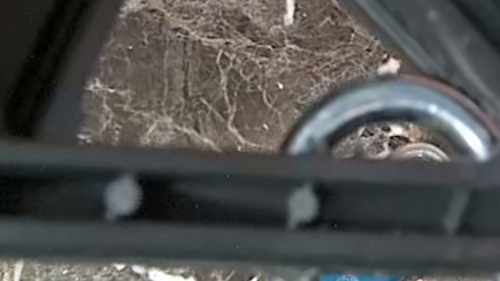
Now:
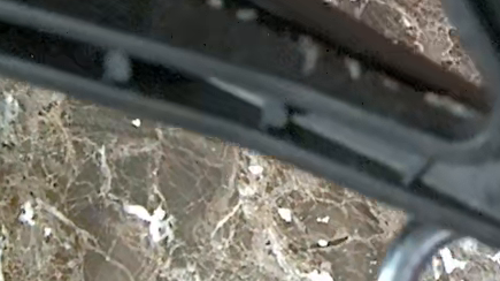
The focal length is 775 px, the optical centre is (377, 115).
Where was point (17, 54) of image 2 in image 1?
moved
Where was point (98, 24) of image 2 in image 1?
moved
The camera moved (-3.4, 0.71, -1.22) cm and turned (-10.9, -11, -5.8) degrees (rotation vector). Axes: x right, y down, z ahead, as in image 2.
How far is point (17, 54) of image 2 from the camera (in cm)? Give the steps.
Same point in image 1: it moved, so can't triangulate
Estimated depth ≈ 7.3 cm
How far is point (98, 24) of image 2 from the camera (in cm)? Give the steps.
Same point in image 1: it moved, so can't triangulate
Estimated depth ≈ 7.1 cm
